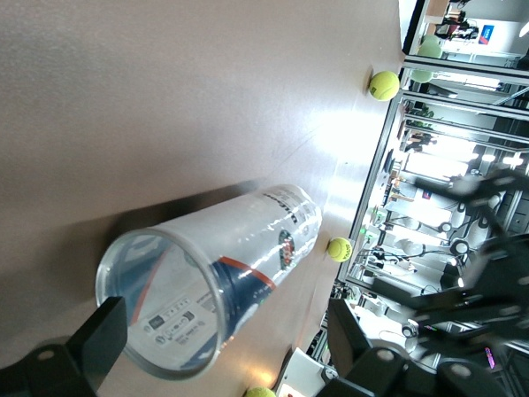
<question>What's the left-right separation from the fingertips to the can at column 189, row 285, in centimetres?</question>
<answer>left by 2.5</answer>
